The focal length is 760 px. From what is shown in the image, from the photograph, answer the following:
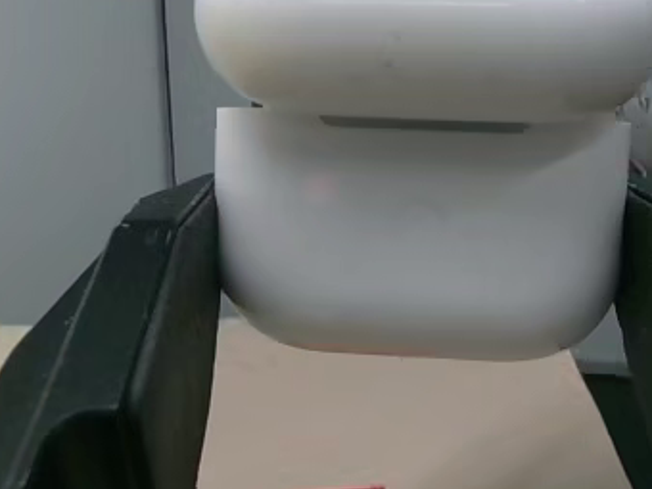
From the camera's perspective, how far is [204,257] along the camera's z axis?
0.290 ft

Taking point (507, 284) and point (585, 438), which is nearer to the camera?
point (507, 284)

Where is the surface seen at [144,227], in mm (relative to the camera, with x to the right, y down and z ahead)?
(-20, -2, 82)

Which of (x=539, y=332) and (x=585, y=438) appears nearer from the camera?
(x=539, y=332)

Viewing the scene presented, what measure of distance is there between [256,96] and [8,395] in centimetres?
3.9

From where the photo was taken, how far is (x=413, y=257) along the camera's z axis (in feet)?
0.288

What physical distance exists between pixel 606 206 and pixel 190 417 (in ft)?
0.168

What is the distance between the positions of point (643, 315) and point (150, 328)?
0.177 ft

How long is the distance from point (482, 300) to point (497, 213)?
1.0cm

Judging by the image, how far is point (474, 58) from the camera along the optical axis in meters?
0.073

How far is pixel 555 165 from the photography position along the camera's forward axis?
8.4cm

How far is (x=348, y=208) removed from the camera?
0.285 feet

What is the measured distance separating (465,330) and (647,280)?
0.021 meters

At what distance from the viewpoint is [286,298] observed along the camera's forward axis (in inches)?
3.56

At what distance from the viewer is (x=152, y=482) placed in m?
0.068

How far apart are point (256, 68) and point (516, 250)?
0.117 feet

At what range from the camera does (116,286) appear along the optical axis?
72 millimetres

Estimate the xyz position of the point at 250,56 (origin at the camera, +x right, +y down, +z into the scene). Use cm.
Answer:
(-0.8, -1.9, 7.7)

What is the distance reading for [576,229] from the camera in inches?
3.33

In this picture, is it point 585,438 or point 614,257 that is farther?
point 585,438

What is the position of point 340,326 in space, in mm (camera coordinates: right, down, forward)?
(2, 10, 91)
